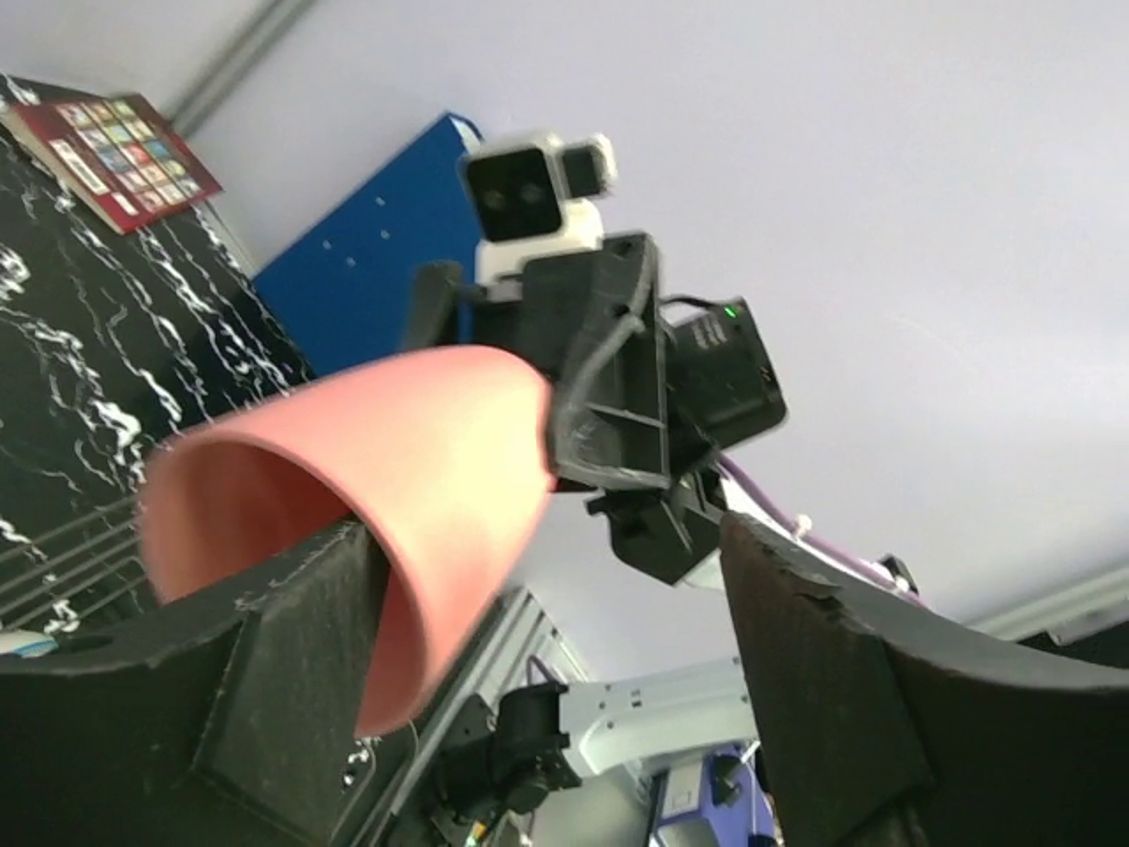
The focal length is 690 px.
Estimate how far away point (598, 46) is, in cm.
71.5
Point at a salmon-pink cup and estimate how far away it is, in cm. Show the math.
Pixel: (417, 442)
Edge pixels: (243, 413), (500, 587)
Size in pixels = sqrt((500 - 243)**2 + (587 - 413)**2) = 310 px
Physical size ~ 7.1 cm
Depth = focal length * physical size / size in pixels = 690 * 7.1 / 310 = 15.8 cm
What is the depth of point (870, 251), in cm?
71.0
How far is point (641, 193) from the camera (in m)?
0.746
